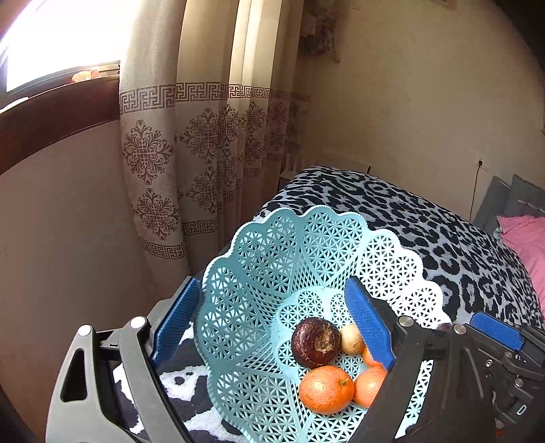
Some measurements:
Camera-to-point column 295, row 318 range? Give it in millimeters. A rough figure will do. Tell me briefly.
The estimated depth of point column 295, row 318 from the camera is 168 mm.
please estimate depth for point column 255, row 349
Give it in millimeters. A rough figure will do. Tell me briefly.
In camera coordinates, point column 255, row 349 has a depth of 137 mm.
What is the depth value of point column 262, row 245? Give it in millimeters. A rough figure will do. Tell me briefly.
Looking through the camera, point column 262, row 245 is about 175 mm away.
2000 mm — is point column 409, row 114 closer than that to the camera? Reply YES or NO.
YES
